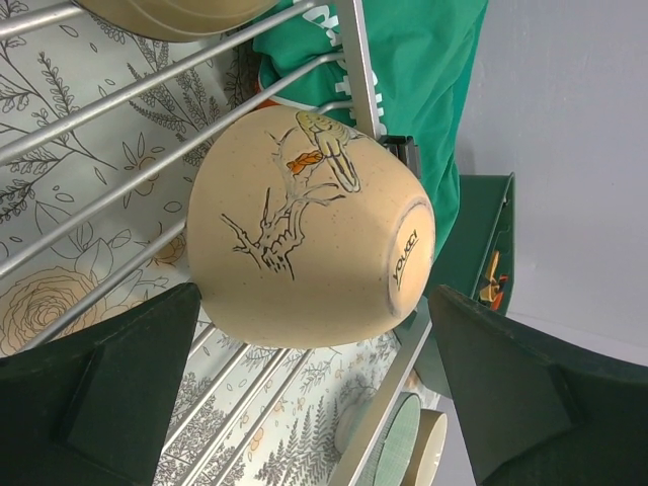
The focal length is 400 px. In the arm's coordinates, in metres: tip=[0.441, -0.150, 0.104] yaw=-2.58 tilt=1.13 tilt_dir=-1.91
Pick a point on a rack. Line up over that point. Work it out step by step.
Rack: pixel (354, 53)
Spot straight below the gripper: (312, 294)
Error right in the image ≈ 0.049 m
Error up in the image ≈ 0.091 m
Image right, in the arm's axes = (cos(yaw), sin(yaw)) = (cos(-2.58), sin(-2.58)) = (-0.846, -0.533)
Image up, in the arm's axes = (-sin(yaw), cos(yaw)) = (0.533, -0.846)
Move = error right * image right + error up * image up = 0.049 * (-0.846, -0.533) + 0.091 * (0.533, -0.846) = (0.007, -0.103) m
New position = tip + move = (0.441, -0.150) + (0.007, -0.103) = (0.448, -0.253) m
Distance to move = sqrt(0.007^2 + (-0.103)^2) = 0.103 m
Lined up to begin with (within 0.02 m)? 0.103 >= 0.02, so no
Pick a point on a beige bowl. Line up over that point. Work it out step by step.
Beige bowl: pixel (311, 223)
Spot straight below the gripper: (312, 294)
Error right in the image ≈ -0.013 m
Error up in the image ≈ 0.030 m
Image right, in the arm's axes = (cos(yaw), sin(yaw)) = (cos(-2.58), sin(-2.58)) = (-0.846, -0.533)
Image up, in the arm's axes = (-sin(yaw), cos(yaw)) = (0.533, -0.846)
Move = error right * image right + error up * image up = -0.013 * (-0.846, -0.533) + 0.030 * (0.533, -0.846) = (0.027, -0.018) m
New position = tip + move = (0.441, -0.150) + (0.027, -0.018) = (0.468, -0.168) m
Distance to move = sqrt(0.027^2 + (-0.018)^2) = 0.032 m
Lined up to begin with (within 0.02 m)? 0.032 >= 0.02, so no
